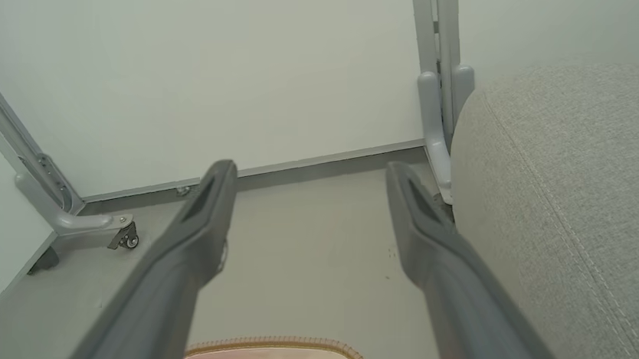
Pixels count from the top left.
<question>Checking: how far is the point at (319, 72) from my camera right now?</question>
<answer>about 76.9 cm</answer>
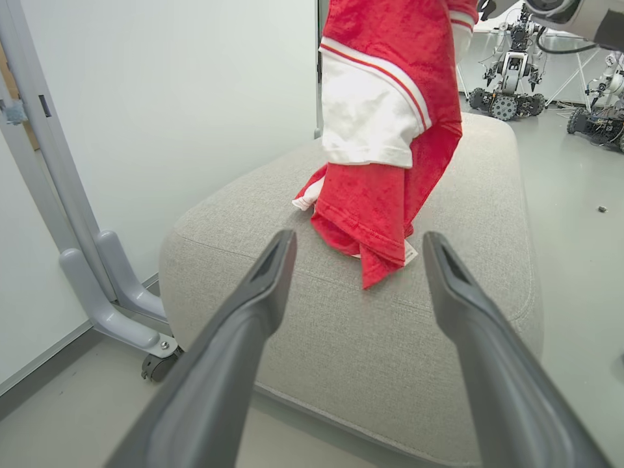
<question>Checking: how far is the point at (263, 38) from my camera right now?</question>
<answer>about 95.8 cm</answer>
